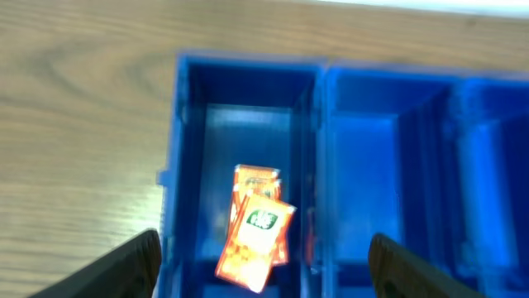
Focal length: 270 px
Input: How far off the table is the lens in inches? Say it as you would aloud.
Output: Ten inches
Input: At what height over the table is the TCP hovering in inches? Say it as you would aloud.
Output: Six inches
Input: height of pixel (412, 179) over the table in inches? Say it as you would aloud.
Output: One inch
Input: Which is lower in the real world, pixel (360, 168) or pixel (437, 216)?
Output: Pixel (360, 168)
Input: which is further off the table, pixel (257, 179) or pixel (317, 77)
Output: Pixel (317, 77)
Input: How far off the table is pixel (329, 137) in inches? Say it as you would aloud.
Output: Three inches
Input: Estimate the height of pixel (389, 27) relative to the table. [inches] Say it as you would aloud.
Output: Zero inches
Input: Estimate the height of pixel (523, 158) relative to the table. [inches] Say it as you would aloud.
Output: One inch
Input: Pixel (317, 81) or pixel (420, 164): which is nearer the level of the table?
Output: Pixel (420, 164)
